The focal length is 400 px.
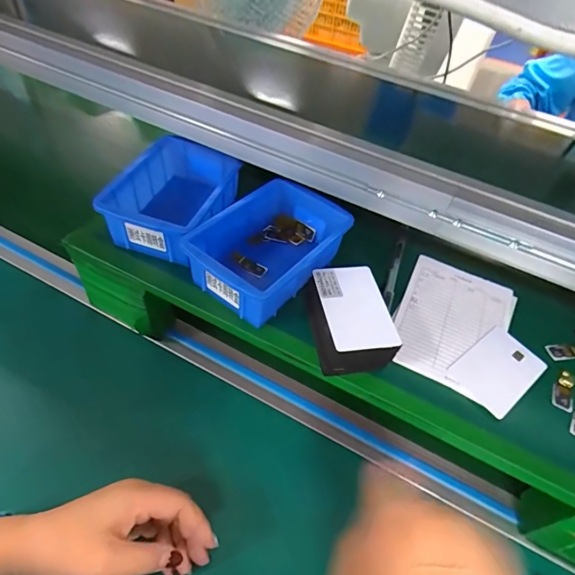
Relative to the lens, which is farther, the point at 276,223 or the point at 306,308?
the point at 276,223

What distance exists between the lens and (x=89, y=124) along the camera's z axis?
29.24 inches

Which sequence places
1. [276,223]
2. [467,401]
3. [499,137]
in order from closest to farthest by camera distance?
[467,401] < [276,223] < [499,137]

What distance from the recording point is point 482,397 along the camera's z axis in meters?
0.329

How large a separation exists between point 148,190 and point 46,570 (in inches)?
13.24

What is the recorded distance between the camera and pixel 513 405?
32.7 centimetres

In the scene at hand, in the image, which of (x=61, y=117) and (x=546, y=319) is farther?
(x=61, y=117)

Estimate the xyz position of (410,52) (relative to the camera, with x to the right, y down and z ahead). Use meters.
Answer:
(0.211, -0.402, 0.676)

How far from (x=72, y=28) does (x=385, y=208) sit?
406 millimetres

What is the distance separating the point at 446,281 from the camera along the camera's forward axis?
0.411 meters

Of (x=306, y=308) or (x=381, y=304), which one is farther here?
(x=306, y=308)

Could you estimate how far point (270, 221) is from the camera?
42.3cm

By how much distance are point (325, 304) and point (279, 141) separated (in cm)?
15.8

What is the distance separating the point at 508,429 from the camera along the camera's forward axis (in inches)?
12.43

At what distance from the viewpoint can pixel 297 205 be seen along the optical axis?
0.412 m

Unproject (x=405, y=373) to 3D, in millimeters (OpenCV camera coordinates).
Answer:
(100, 72, 334)

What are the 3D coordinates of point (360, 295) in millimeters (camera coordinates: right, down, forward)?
(61, 7, 334)

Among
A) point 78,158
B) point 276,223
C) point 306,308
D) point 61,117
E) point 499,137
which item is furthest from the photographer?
point 78,158

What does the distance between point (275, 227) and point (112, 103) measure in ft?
0.722

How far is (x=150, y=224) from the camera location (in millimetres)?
349

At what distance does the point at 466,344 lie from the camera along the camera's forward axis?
36.0 cm

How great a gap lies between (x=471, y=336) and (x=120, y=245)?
1.142 ft
